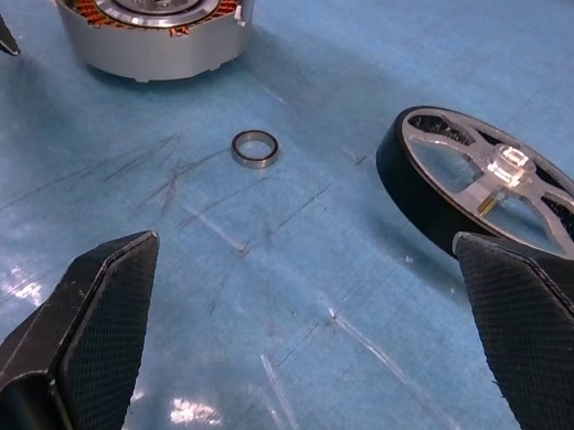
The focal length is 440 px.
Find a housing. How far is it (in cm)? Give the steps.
Location: (147, 45)
Endpoints: (59, 11), (253, 11)
Size in the image = 253 - 59 = 194 px
Real size ≈ 8.7 cm
Distance from the camera = focal length × real size / size in the image = 440 × 8.7 / 194 = 19.7 cm
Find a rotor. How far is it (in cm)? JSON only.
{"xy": [506, 165], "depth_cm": 16.3}
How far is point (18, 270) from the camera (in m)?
0.148
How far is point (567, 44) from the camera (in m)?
0.315
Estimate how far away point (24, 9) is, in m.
0.247
